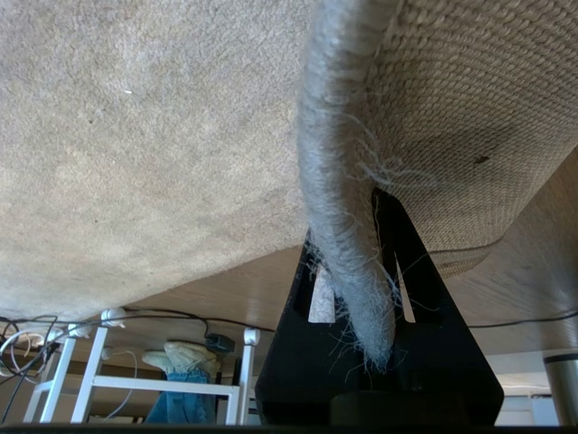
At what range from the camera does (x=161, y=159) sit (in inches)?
15.25

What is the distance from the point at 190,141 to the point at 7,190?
0.26 metres

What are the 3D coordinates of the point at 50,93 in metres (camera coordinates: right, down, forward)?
(-0.186, -0.097, 0.322)

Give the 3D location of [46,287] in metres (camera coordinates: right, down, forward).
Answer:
(-0.492, 0.143, 0.829)

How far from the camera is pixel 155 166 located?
0.40m

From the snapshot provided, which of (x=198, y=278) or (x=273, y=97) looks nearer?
(x=273, y=97)

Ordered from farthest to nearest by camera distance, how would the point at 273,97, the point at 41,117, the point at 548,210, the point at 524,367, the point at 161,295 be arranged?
the point at 524,367, the point at 161,295, the point at 548,210, the point at 41,117, the point at 273,97

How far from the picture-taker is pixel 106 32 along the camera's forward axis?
0.27 m

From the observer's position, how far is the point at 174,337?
1290 millimetres

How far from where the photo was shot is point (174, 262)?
25.24 inches

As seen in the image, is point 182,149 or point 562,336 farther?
point 562,336

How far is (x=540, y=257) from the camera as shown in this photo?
54.9 cm

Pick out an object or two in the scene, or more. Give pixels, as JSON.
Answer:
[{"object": "beige woven backing", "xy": [479, 108]}]

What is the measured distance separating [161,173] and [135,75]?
0.428ft

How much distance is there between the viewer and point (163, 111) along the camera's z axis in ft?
1.07

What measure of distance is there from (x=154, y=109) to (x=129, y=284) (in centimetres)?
53.1

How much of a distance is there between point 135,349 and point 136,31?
1.53 meters

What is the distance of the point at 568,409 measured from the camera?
113.2 cm
